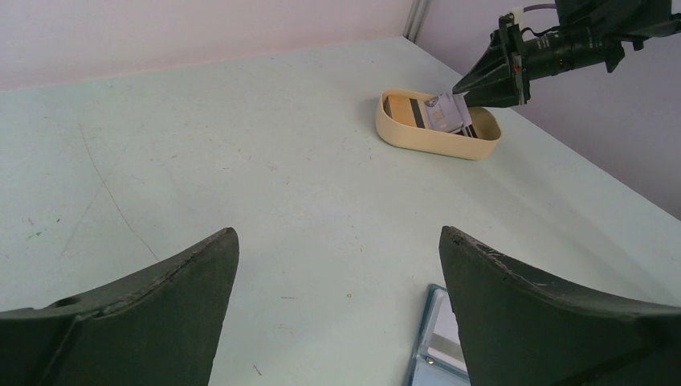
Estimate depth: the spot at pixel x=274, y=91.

Approx. 55.3 centimetres

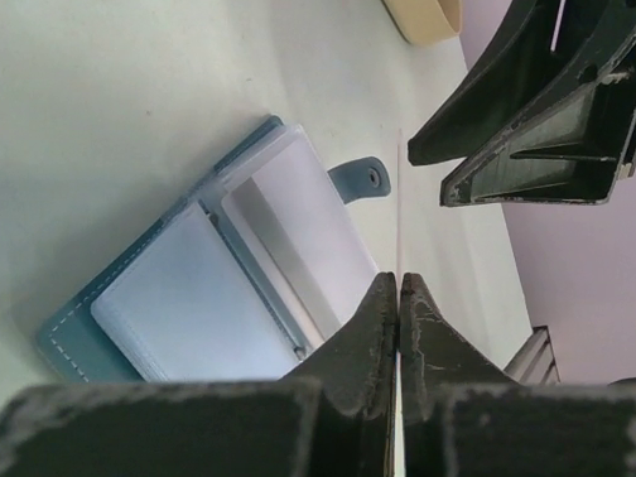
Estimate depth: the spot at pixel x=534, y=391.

Approx. 3.2 centimetres

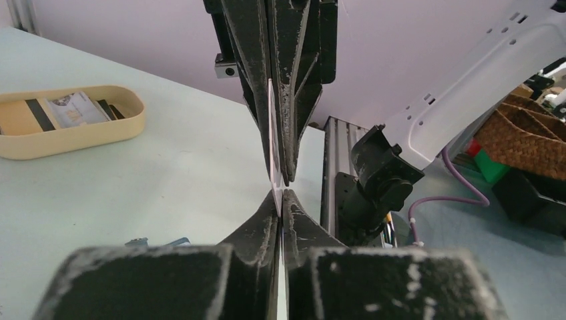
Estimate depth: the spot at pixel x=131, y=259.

Approx. 3.3 centimetres

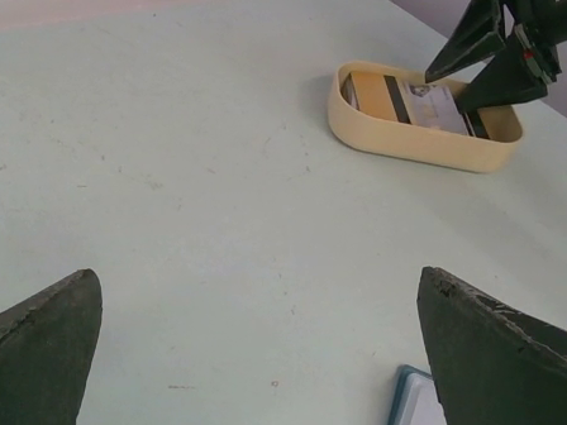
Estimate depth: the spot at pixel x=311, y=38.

Approx. 67.1 centimetres

